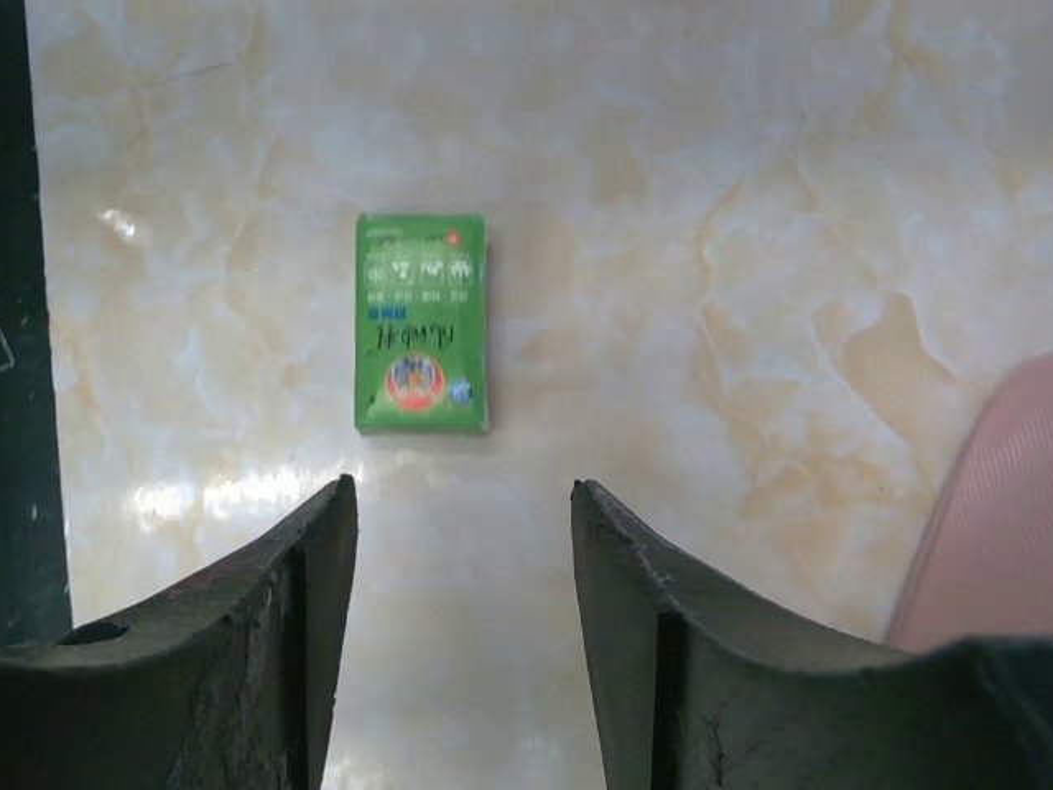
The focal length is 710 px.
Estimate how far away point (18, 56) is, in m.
0.219
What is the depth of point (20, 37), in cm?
21.6
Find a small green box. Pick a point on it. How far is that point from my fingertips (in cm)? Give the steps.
Where the fingertips would meet: at (463, 498), depth ≈ 14.9 cm
Small green box: at (422, 250), depth ≈ 19.0 cm
Forward = object depth - fingertip depth = 19.0 - 14.9 = 4.1 cm
Right of the fingertips ≈ -1.2 cm
Down from the fingertips ≈ -6.0 cm
Total distance = √(forward² + right² + down²) = √(4.1² + (-1.2)² + (-6.0)²) = 7.4 cm
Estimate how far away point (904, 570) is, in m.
0.201
